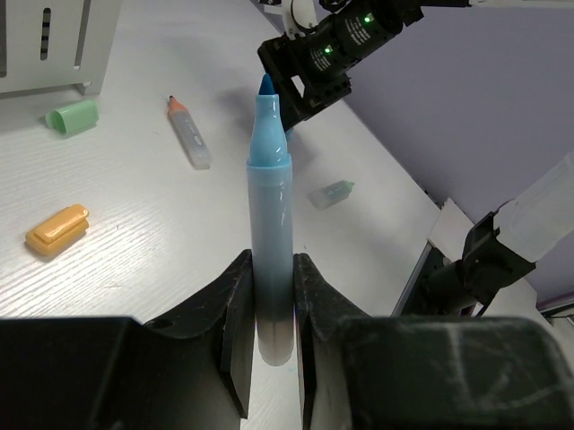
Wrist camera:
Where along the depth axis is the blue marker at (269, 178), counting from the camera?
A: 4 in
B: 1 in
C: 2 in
A: 4 in
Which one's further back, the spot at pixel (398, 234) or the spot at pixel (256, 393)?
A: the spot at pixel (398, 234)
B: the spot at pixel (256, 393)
A: the spot at pixel (398, 234)
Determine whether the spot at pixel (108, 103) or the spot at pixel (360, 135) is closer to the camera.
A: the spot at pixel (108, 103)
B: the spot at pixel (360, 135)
A: the spot at pixel (108, 103)
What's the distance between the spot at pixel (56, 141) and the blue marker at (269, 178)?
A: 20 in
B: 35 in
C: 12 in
C: 12 in
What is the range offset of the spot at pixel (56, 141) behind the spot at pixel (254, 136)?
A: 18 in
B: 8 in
B: 8 in
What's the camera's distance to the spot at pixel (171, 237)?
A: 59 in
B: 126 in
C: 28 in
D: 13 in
D: 13 in
